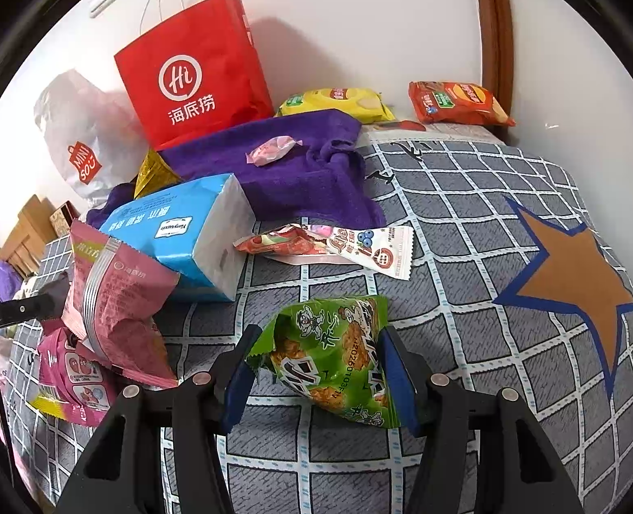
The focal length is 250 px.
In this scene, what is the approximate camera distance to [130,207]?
0.589ft

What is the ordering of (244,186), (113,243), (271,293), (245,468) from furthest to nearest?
(244,186) > (271,293) > (113,243) > (245,468)

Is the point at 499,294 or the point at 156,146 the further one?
the point at 156,146

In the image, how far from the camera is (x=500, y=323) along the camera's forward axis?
0.377 ft

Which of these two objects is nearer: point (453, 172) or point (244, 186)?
point (244, 186)

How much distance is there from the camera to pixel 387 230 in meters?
0.163

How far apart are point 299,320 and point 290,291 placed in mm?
71

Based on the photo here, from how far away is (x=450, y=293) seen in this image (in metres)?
0.136

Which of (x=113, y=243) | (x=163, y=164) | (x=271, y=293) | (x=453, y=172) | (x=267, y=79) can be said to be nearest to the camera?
(x=113, y=243)

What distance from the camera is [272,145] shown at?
0.912 feet

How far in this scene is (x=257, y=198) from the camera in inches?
7.89

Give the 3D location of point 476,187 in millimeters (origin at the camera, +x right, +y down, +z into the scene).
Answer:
(156, -70, 203)

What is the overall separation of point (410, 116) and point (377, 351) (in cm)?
42.3

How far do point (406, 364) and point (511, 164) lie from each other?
30.3cm

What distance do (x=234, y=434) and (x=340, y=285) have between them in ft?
0.356

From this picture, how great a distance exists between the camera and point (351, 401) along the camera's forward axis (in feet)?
0.302

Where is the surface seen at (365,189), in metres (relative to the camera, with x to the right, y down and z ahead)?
(0.045, -0.063, 0.227)

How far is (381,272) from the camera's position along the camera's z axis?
153 mm

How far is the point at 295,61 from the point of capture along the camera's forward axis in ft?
1.215

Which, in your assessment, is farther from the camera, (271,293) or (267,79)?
(267,79)

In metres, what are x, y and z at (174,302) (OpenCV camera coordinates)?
(-0.110, 0.034, 0.170)

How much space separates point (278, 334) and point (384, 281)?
0.086 meters

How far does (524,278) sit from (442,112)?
0.330 meters
